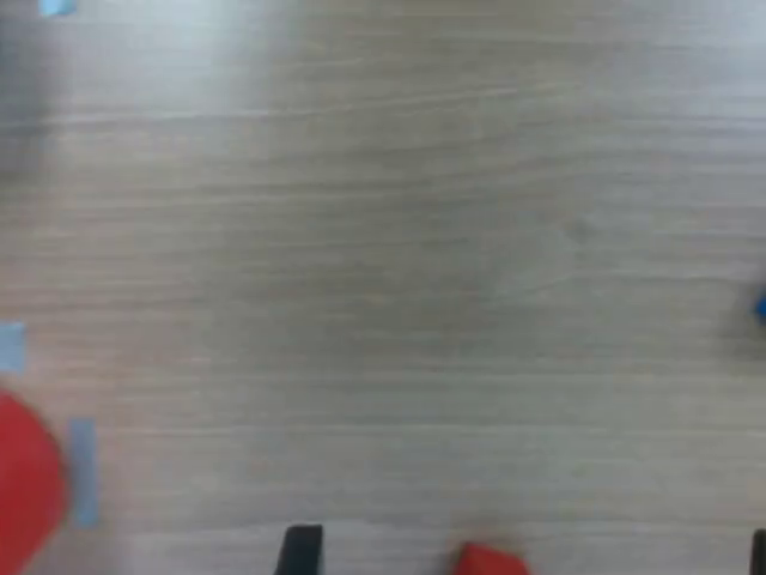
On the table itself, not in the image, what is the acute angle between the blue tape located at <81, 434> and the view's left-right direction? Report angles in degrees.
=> 88°
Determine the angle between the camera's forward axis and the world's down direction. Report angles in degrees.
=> 10°
